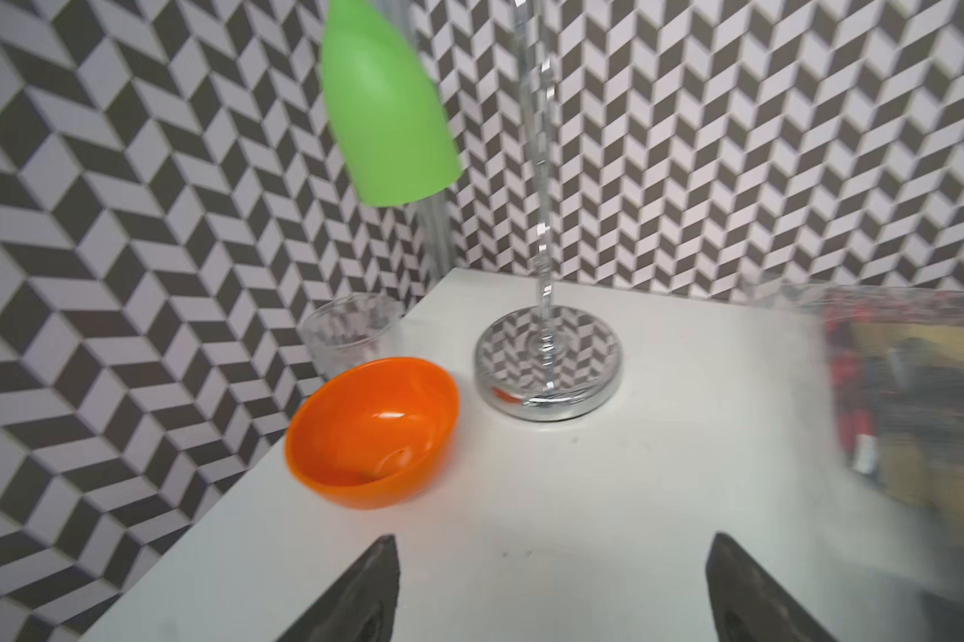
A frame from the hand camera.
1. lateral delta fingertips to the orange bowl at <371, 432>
left 0.132 m
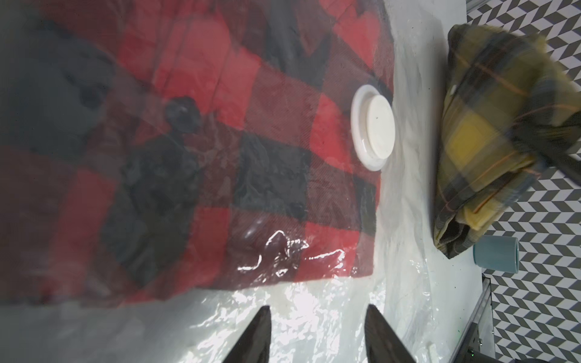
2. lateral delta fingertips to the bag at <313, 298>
right 0.012 m
